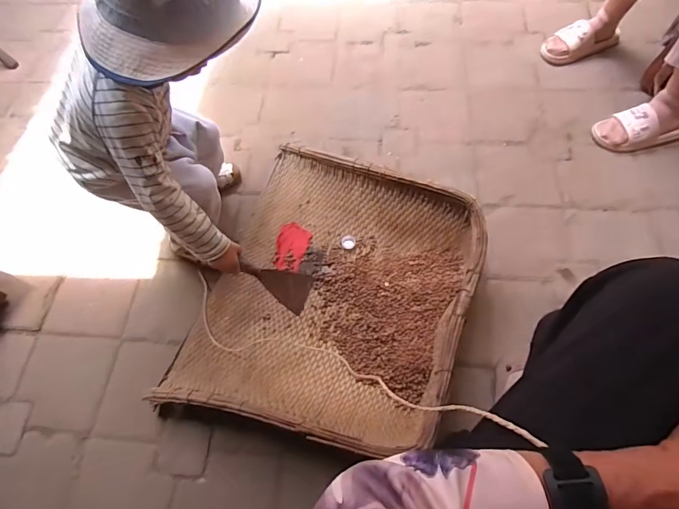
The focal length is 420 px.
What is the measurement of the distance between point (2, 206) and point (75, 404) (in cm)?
70.9

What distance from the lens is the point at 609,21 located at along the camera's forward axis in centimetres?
129.8

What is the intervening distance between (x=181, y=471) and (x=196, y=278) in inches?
17.29

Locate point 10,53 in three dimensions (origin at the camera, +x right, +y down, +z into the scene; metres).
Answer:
(-1.216, -0.741, 1.505)

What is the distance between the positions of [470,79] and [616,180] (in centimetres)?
54.4

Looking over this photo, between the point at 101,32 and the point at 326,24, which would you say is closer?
the point at 101,32

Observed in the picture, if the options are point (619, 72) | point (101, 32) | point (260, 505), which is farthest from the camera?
point (619, 72)

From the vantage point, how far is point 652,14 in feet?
4.42

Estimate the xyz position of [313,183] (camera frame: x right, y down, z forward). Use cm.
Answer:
(-7.0, -18.4, 109.2)

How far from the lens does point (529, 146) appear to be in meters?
1.18

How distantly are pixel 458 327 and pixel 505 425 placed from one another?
1.416ft

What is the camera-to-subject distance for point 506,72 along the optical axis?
1382mm

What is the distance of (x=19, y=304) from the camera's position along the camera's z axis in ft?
3.26

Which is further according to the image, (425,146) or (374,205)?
(425,146)

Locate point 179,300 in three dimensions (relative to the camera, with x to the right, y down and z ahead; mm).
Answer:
(-399, 115, 1032)

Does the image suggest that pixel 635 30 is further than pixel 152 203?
Yes

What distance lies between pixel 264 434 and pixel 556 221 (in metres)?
0.84

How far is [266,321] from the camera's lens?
93.3 cm

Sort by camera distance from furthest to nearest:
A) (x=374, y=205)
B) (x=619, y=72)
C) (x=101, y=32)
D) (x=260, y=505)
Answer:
(x=619, y=72), (x=374, y=205), (x=260, y=505), (x=101, y=32)

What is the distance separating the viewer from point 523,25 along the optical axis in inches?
56.13

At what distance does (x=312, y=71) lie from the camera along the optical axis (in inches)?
53.57

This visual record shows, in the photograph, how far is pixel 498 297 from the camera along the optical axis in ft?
3.17

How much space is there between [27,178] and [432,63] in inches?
53.72
